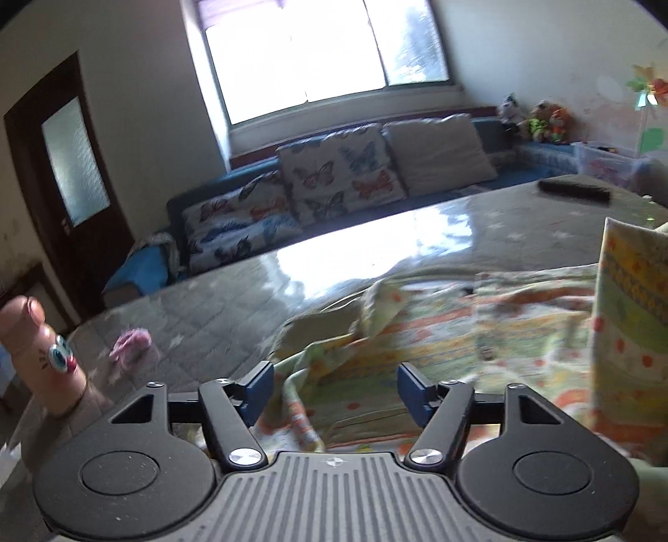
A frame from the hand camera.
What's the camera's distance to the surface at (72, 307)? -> Roughly 1.80 meters
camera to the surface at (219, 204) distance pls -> Roughly 1.56 meters
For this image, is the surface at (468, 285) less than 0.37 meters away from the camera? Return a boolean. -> True
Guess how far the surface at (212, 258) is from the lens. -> Roughly 1.39 meters
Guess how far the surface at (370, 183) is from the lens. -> Roughly 1.60 meters
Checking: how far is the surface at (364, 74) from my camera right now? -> Roughly 2.17 meters
